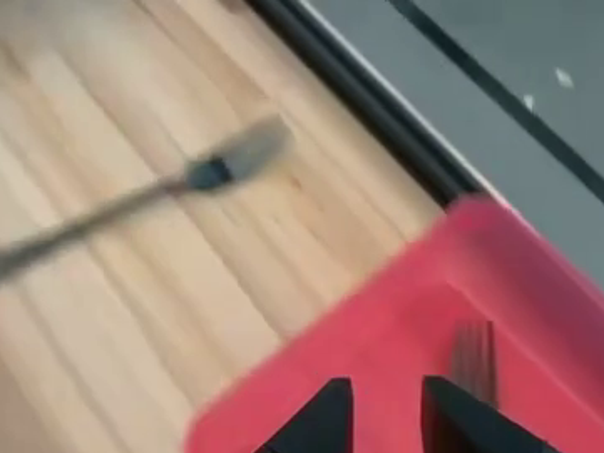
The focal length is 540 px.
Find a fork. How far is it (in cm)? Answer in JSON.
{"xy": [472, 355], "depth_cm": 29.2}
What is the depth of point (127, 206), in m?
0.307
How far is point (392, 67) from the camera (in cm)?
152.3
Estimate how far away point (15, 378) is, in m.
0.259
